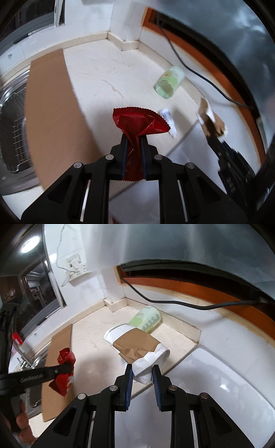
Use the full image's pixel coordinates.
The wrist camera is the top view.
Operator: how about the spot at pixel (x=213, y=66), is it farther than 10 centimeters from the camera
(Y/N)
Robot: Y
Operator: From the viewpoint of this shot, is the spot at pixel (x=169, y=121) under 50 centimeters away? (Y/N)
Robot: Y
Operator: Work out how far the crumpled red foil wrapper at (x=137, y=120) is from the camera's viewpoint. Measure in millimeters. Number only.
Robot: 121
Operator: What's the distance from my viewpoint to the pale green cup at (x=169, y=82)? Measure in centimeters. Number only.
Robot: 28.9
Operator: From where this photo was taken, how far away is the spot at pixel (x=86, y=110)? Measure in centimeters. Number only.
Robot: 24.3
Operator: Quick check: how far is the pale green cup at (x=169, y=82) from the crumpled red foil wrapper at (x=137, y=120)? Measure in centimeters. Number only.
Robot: 21.1
